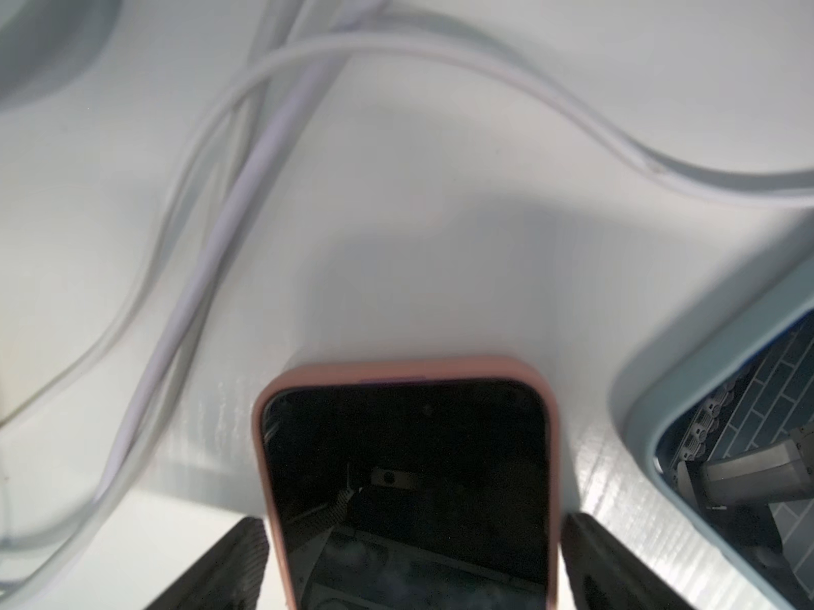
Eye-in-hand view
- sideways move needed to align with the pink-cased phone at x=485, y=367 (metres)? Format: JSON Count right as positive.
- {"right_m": 0.015}
